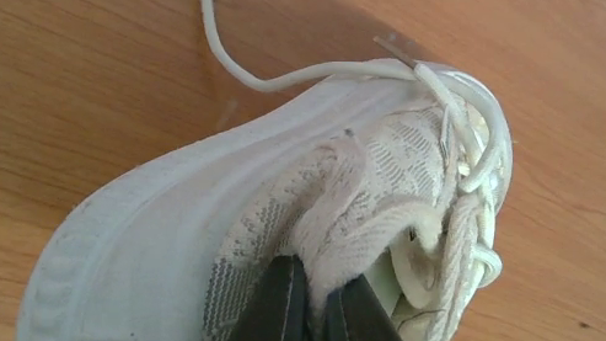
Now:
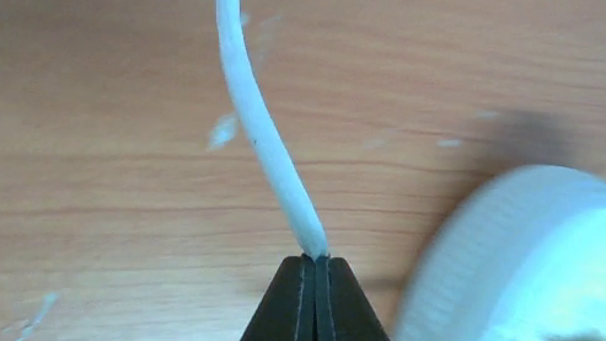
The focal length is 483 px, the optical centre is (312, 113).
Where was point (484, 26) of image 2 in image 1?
[512, 85]
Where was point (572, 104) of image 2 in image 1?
[561, 153]
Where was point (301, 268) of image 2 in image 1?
on the gripper
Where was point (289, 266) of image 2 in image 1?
on the gripper
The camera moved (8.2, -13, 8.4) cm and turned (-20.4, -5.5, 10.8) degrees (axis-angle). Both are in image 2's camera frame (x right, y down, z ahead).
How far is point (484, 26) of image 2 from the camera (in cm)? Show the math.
Same point in image 1: (512, 85)
Lens distortion: small
Corrected for the turn = (512, 85) rotated by (20.4, 5.5, -10.8) degrees = (566, -155)
Shift in y = -155 − 26 = -181 px
Pixels from centre = -155 − 113 = -268 px
Depth = (focal length × move down − pixels from centre × move ahead) / shift = (483 × (-13) − (-268) × 8.4) / (-181) = (-6279 − (-2251.2)) / (-181) = -4027.8 / (-181) = 22.3 cm
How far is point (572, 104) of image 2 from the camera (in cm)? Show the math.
Same point in image 1: (561, 153)
Lens distortion: small
Corrected for the turn = (561, 153) rotated by (20.4, 5.5, -10.8) degrees = (625, -84)
Shift in y = -84 − 104 = -188 px
Pixels from centre = -84 − 113 = -197 px
Depth = (focal length × move down − pixels from centre × move ahead) / shift = (483 × (-13) − (-197) × 8.4) / (-188) = (-6279 − (-1654.8)) / (-188) = -4624.2 / (-188) = 24.6 cm
